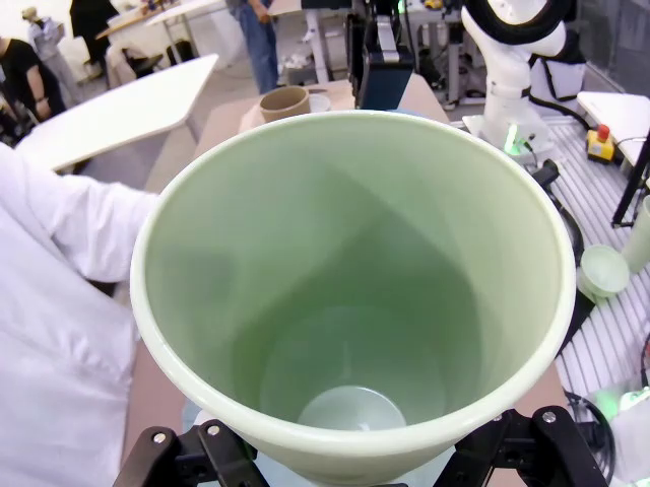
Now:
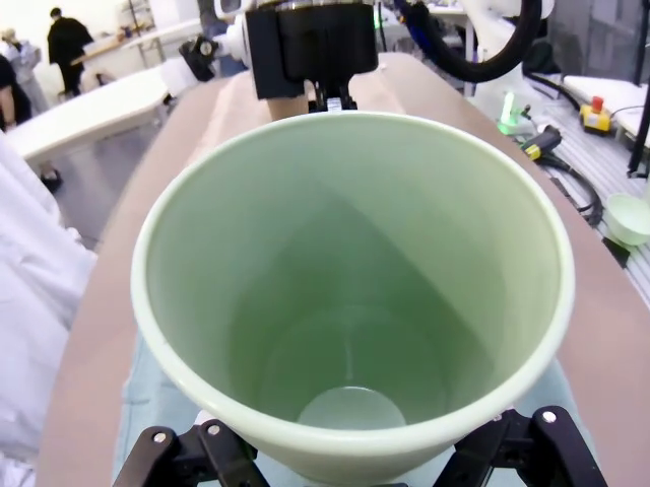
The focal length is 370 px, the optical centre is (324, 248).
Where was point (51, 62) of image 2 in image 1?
[75, 35]
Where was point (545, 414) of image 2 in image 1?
on the gripper
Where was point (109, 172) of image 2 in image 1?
[139, 148]
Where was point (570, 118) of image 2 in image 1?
[577, 139]
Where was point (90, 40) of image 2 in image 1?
[114, 12]
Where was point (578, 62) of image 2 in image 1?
[607, 44]
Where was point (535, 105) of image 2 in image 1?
[540, 133]
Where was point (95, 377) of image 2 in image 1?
[161, 407]
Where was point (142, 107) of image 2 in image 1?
[170, 123]
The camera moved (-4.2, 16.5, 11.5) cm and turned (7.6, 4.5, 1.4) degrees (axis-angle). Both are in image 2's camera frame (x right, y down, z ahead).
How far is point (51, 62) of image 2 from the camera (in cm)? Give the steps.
In image 1: (75, 35)
Lens distortion: too large to triangulate
Depth ≈ 308.6 cm
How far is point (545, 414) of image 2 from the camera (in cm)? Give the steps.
In image 1: it moves with the camera, so can't triangulate
Depth ≈ 8.4 cm
